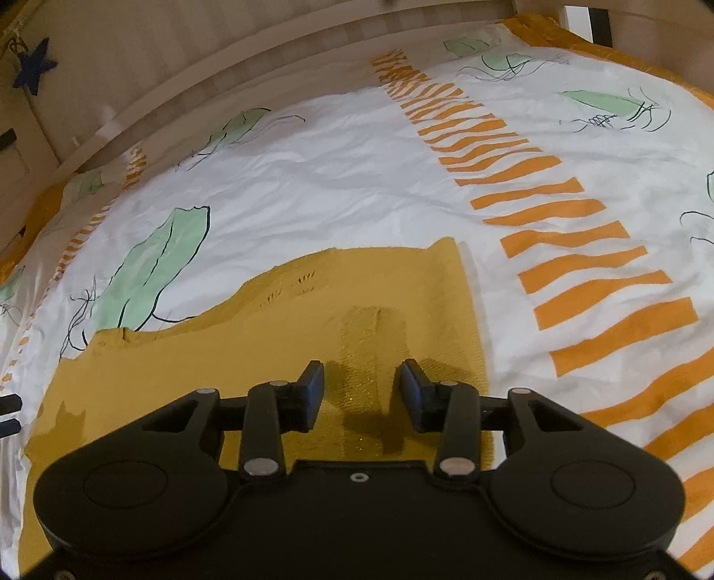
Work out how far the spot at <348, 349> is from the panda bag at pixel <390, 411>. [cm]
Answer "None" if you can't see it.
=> None
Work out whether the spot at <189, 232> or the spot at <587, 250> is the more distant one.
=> The spot at <189, 232>
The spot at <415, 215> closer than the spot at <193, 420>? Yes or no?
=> No
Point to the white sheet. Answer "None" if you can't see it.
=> <312, 188>
